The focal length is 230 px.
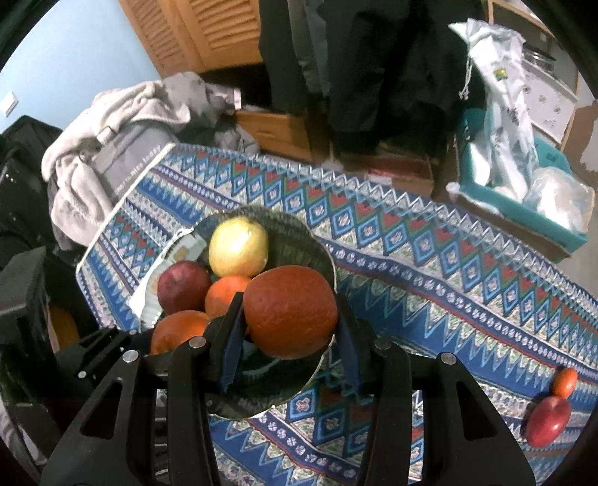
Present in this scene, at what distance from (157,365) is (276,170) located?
0.31m

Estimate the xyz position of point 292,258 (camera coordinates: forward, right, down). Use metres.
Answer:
(0.262, 0.003, 0.018)

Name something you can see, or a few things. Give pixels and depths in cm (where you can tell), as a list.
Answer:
- large orange (176, 331): 12.8 cm
- teal bin (523, 201)
- blue patterned cloth (430, 299): 19.5 cm
- glass plate (318, 246)
- dark red apple (183, 286): 23.6 cm
- yellow fruit (238, 245): 23.9 cm

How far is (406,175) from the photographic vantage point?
0.57m

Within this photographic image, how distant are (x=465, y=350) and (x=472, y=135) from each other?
40.2 centimetres

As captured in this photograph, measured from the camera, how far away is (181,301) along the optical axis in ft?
0.75

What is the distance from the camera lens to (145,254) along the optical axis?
0.35 meters

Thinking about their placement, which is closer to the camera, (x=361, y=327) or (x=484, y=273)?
(x=361, y=327)

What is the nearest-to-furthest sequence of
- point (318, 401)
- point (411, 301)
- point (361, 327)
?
point (361, 327)
point (318, 401)
point (411, 301)

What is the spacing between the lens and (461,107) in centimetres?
31.3

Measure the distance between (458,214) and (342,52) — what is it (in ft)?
1.06

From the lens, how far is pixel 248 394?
206 millimetres

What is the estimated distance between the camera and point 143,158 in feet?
1.48

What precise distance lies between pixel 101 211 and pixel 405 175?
2.580ft

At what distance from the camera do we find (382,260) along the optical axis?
235mm

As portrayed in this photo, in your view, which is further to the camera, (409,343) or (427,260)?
(427,260)

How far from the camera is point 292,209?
0.31 meters

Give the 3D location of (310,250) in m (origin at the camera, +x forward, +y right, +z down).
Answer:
(0.237, 0.022, 0.009)
